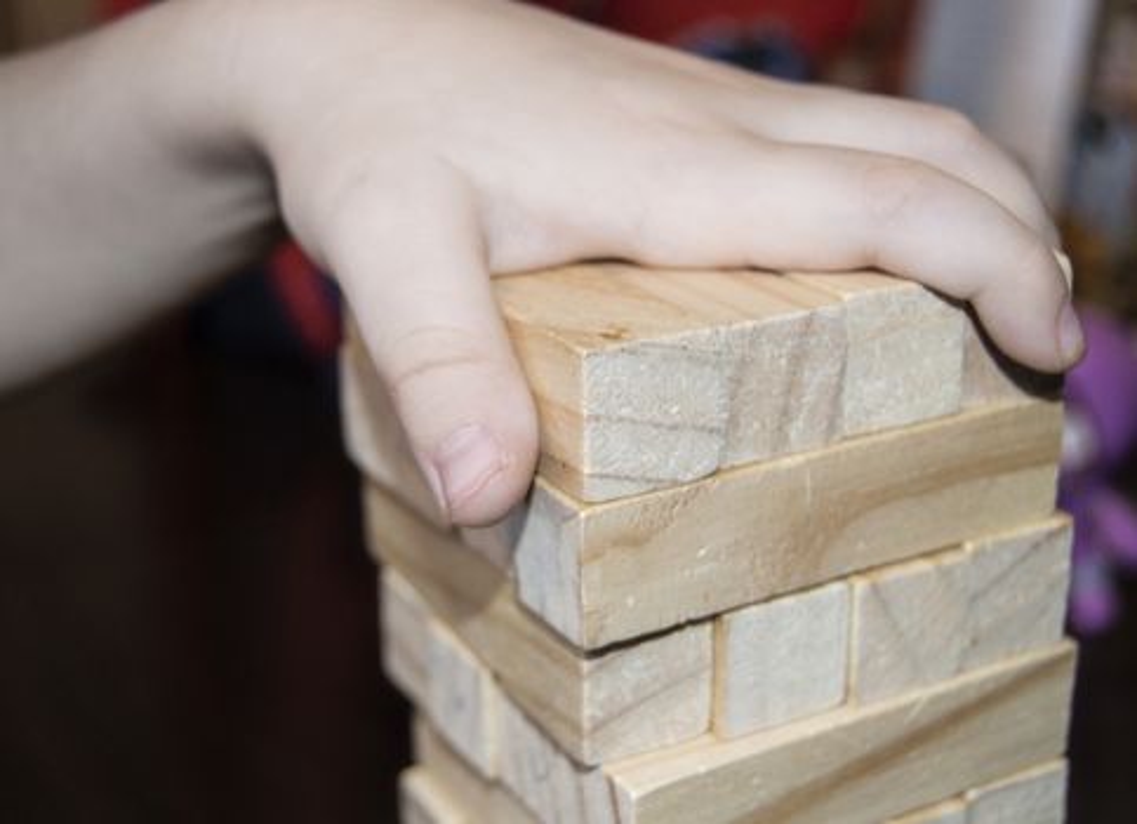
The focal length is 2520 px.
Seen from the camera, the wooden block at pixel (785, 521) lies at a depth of 31.7cm.
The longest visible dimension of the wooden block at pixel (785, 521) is 7.0cm.
